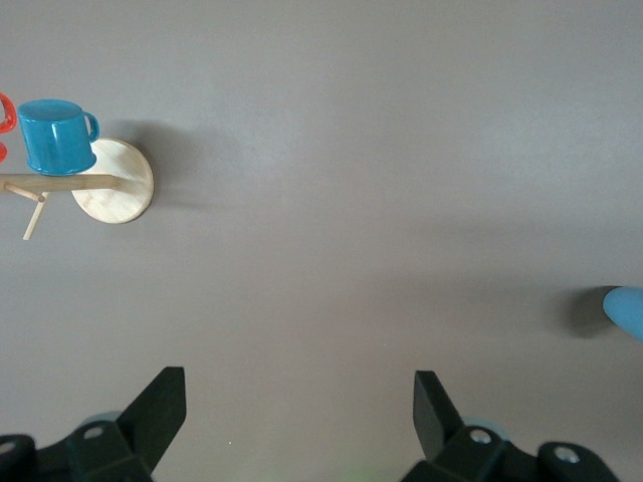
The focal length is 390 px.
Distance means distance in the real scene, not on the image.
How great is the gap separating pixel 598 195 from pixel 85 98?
78.4cm

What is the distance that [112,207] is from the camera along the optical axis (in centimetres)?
60.2

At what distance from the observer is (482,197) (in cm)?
58.3

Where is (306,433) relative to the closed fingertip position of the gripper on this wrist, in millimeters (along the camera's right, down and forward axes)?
(-20, 263, 506)

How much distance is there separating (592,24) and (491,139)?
0.197 m

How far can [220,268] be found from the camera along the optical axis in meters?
0.625

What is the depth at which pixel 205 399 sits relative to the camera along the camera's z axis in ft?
2.194

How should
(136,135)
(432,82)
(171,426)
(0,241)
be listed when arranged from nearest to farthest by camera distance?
(171,426)
(432,82)
(136,135)
(0,241)

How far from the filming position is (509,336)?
0.619 m

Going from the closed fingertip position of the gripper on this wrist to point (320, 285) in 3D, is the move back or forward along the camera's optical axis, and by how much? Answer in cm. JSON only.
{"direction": "forward", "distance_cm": 45.7}

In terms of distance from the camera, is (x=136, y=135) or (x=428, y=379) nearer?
(x=428, y=379)

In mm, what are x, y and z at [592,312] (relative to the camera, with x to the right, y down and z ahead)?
(420, 106, 605)

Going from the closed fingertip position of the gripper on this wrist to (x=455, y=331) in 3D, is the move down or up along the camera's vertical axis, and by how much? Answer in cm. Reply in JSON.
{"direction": "down", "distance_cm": 7.7}

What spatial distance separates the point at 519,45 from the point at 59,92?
0.682 m

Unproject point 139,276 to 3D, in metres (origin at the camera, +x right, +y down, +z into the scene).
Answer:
(-0.304, 0.051, 0.635)

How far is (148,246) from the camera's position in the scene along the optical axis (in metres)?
0.625

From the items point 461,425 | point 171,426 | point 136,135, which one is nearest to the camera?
point 461,425

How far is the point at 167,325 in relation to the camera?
25.51 inches

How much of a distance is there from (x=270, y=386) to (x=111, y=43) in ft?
1.932

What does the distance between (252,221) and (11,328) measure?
1.529 ft

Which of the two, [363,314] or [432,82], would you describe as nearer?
[432,82]

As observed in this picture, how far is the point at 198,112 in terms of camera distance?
583mm

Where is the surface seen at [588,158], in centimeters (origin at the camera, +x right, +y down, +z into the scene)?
(38.5, -12.8, 56.4)

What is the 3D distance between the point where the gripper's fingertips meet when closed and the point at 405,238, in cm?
46.2

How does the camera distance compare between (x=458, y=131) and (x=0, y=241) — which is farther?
(x=0, y=241)

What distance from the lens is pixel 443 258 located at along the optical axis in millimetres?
603

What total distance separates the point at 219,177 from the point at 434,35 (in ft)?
1.227
